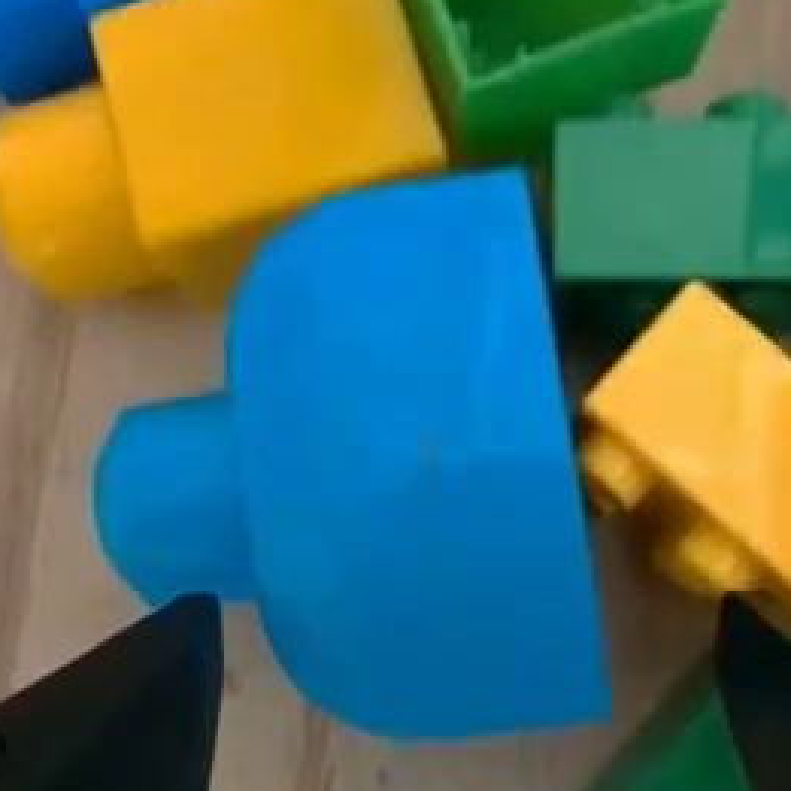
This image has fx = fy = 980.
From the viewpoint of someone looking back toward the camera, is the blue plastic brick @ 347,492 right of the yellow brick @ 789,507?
Yes
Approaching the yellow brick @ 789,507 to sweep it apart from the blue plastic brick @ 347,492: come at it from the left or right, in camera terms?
Left
